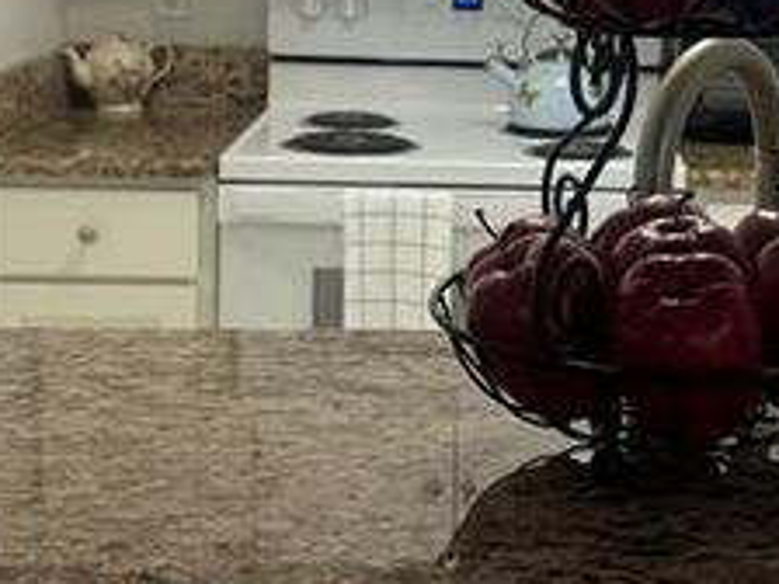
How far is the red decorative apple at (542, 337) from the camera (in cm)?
75.8
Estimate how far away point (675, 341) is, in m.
0.736
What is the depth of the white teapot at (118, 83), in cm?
311.5
